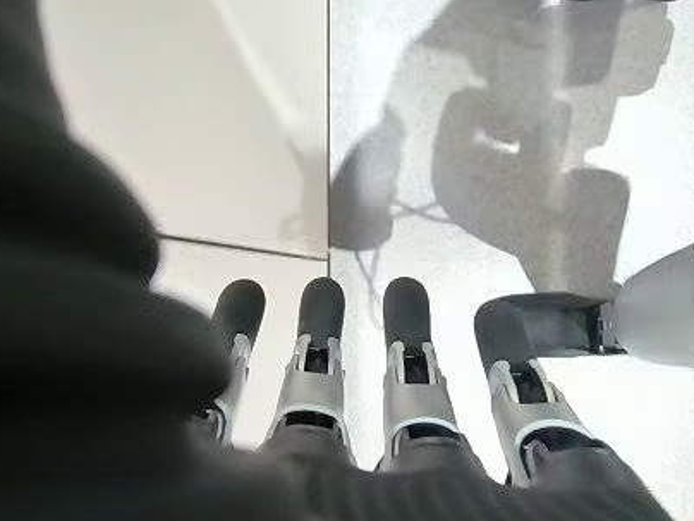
Checking: how far is the spot at pixel (658, 207) from my camera right now? No need to be exact. Answer: 20 in
Checking: how far is the spot at pixel (468, 155) from the spot at pixel (655, 441)? No need to be exact. Answer: 13 in
The spot at pixel (655, 441) — depth? No need to be exact. Answer: 20 in
Who's closer to the camera, the spot at pixel (461, 4) or the spot at pixel (273, 7)? Answer: the spot at pixel (273, 7)
Tell me how far it is between the spot at pixel (658, 207) and the spot at pixel (461, 4). No need to be exact. Answer: 11 in
